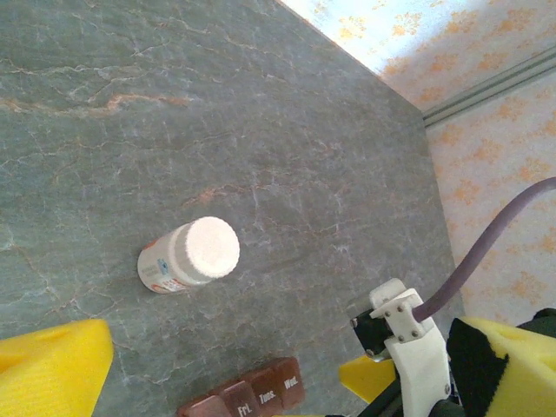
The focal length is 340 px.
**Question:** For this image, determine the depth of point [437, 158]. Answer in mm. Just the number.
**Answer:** 798

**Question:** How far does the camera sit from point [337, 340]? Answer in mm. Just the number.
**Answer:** 392

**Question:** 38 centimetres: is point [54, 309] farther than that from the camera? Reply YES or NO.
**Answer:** NO.

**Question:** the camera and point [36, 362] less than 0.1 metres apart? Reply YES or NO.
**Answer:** YES.

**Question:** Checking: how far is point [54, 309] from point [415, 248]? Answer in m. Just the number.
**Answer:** 0.528

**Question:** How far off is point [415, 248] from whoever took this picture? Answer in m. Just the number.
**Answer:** 0.582

